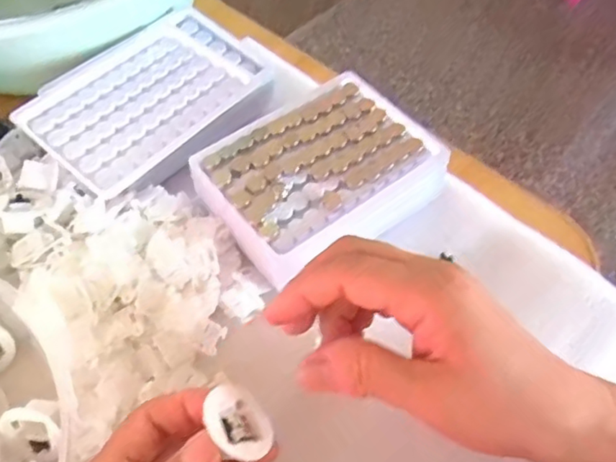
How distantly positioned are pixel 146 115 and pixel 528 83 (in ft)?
4.231

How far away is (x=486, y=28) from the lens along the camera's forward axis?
159.2cm

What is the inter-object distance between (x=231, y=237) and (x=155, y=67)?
0.137 meters

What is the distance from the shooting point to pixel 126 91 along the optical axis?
38.2cm

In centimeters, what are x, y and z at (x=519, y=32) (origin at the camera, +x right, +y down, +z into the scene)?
(56.9, -53.6, 155.3)

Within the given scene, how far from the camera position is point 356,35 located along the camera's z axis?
164.6 centimetres

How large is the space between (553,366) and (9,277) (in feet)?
0.968

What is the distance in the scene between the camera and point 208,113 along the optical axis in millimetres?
371

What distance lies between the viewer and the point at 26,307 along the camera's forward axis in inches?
11.70

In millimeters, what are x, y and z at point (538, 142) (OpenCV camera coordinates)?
(566, -218, 1415)

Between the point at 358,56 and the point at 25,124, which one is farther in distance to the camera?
the point at 358,56

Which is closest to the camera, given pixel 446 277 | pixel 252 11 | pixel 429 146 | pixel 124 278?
pixel 446 277

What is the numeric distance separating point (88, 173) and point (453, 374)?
240mm

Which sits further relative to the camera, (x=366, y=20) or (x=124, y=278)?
(x=366, y=20)

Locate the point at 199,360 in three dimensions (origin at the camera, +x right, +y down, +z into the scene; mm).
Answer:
(-59, 71, 317)

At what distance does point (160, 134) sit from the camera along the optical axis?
362mm

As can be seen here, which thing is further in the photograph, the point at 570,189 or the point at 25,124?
the point at 570,189

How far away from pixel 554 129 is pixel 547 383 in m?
1.339

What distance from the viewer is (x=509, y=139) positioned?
141.9 cm

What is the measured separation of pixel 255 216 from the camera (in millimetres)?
325

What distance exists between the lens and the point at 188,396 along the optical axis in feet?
0.832

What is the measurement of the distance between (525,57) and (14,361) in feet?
4.839

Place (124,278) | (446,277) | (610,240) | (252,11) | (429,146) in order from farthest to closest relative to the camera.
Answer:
(252,11), (610,240), (429,146), (124,278), (446,277)
